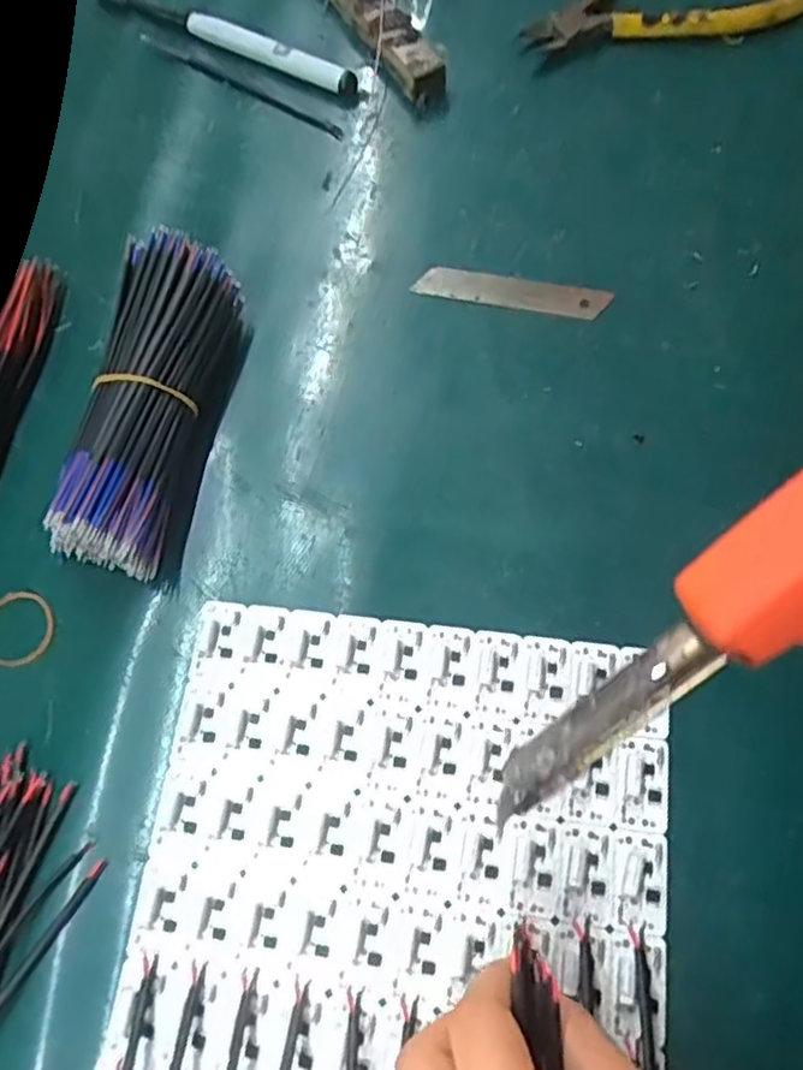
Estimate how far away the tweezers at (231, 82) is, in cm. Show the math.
Opposite edges: (139, 35), (343, 134)
Real span across the line of sight ≈ 12.7 cm
Apparent span = √((343 - 139)² + (134 - 35)²) = 227 px
Focal length ≈ 770 px
Depth = focal length × real span / apparent span = 770 × 12.7 / 227 = 43.1 cm
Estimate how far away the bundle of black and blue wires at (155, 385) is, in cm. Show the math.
Opposite edges: (200, 243), (101, 568)
Real span across the line of sight ≈ 15.2 cm
Apparent span = √((200 - 101)² + (568 - 243)²) = 340 px
Depth = focal length × real span / apparent span = 770 × 15.2 / 340 = 34.4 cm
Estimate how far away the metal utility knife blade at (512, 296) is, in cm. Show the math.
Opposite edges: (417, 280), (606, 307)
Real span across the line of sight ≈ 9.4 cm
Apparent span = √((606 - 417)² + (307 - 280)²) = 191 px
Depth = focal length × real span / apparent span = 770 × 9.4 / 191 = 37.9 cm
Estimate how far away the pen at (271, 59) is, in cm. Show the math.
Opposite edges: (186, 20), (357, 88)
Real span across the line of sight ≈ 10.2 cm
Apparent span = √((357 - 186)² + (88 - 20)²) = 184 px
Depth = focal length × real span / apparent span = 770 × 10.2 / 184 = 42.7 cm
